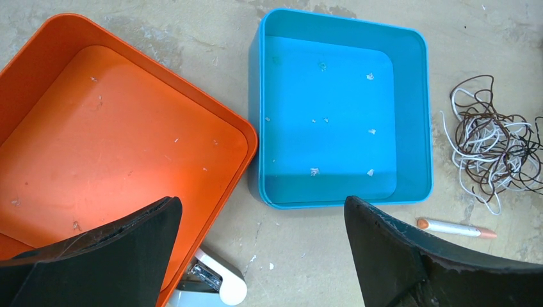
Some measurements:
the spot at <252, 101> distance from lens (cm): 27.5
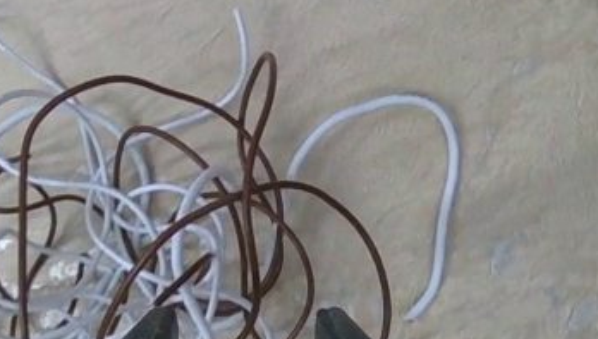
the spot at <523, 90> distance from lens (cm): 21.5
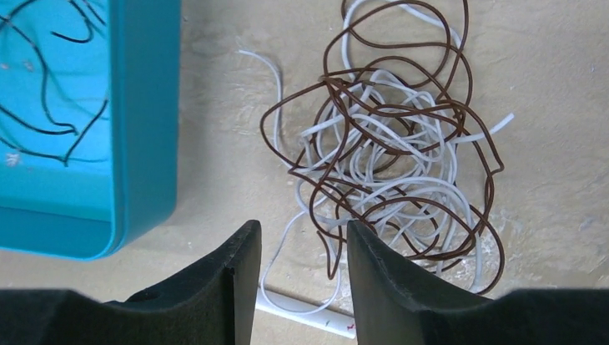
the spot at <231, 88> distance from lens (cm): 21.2
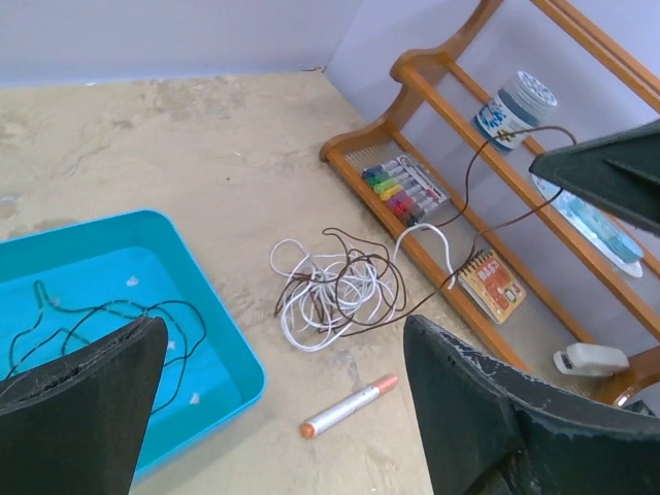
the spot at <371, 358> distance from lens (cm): 46.8
